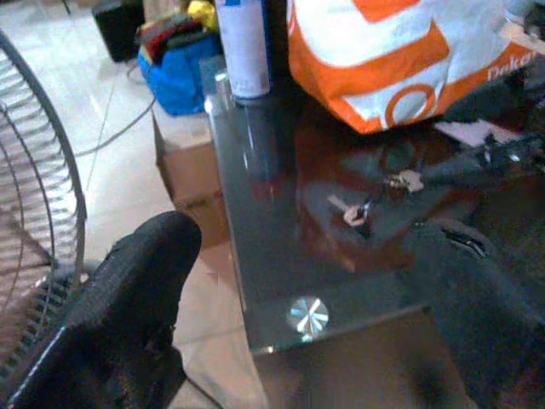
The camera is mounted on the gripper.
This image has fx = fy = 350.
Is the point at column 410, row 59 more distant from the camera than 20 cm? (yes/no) yes
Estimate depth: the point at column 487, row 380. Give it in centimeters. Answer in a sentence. The point at column 487, row 380 is at a depth of 6.6 cm.
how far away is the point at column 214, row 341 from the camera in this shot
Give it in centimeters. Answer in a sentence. Along the camera's viewing axis, the point at column 214, row 341 is 84.9 cm out.
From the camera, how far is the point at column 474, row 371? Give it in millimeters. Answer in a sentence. The point at column 474, row 371 lies at roughly 69 mm from the camera.
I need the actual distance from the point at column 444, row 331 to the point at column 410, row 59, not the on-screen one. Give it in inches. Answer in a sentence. The actual distance between the point at column 444, row 331 and the point at column 410, row 59 is close to 13.3 in.
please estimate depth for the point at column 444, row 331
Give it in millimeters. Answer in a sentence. The z-distance from the camera to the point at column 444, row 331 is 79 mm.
